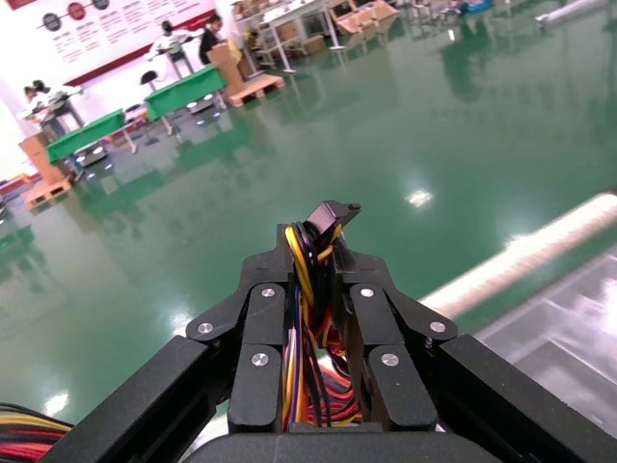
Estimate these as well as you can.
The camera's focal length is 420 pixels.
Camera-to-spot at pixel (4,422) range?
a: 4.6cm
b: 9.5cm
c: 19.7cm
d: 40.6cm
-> c
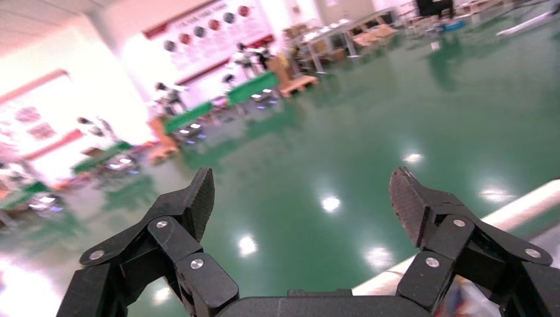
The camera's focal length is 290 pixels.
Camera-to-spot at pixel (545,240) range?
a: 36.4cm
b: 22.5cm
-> a
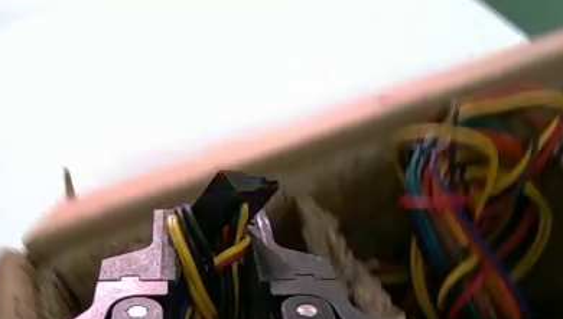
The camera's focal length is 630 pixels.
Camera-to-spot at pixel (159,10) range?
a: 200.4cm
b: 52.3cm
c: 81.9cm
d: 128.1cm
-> c
